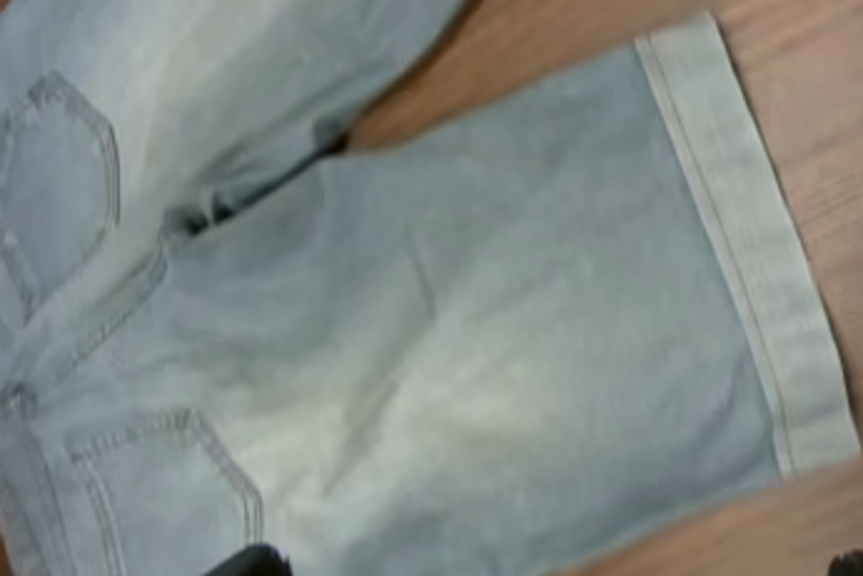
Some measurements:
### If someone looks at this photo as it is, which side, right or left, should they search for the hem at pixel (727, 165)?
Right.

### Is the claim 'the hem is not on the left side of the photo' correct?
Yes.

